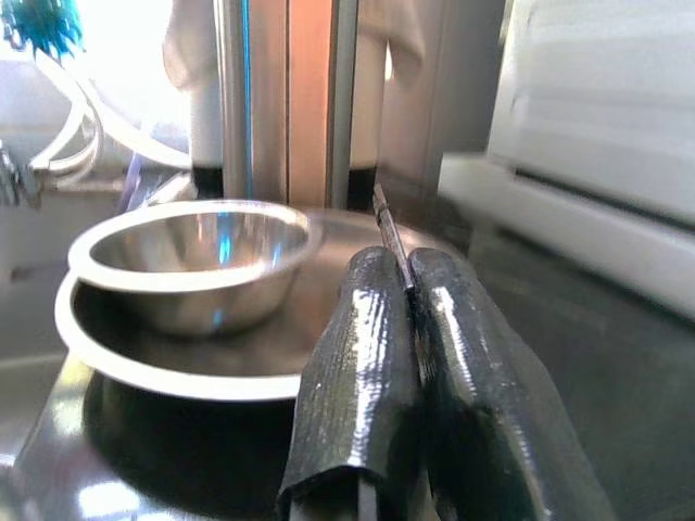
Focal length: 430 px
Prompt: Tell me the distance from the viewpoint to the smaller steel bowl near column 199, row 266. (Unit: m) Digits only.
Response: 0.247

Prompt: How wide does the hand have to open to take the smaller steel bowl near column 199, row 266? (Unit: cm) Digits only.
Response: 9.6

